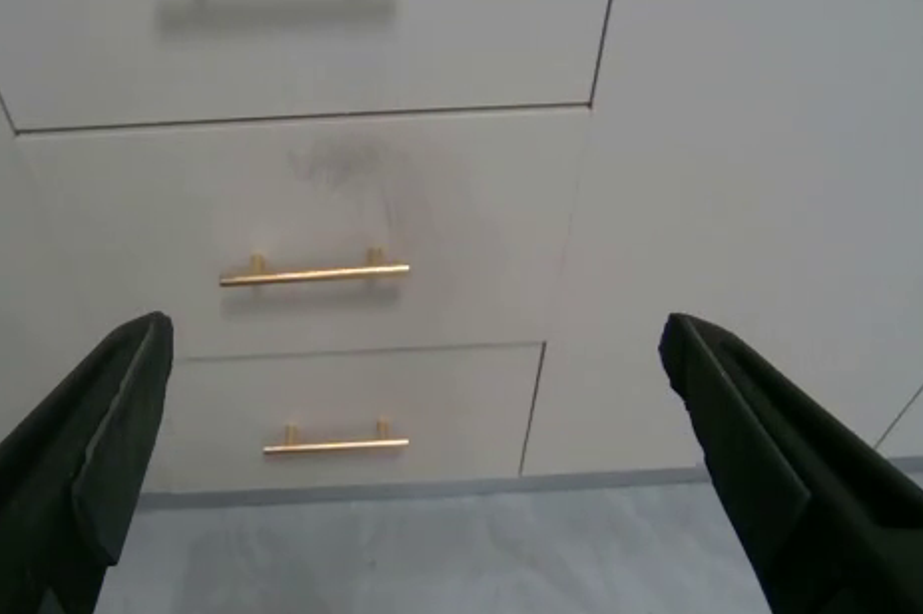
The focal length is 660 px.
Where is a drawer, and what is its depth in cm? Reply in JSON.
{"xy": [441, 190], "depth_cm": 47.7}
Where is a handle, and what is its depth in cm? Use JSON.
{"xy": [282, 449], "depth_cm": 69.2}
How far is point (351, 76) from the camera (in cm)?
41.8
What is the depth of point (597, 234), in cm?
51.4
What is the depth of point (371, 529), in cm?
75.9
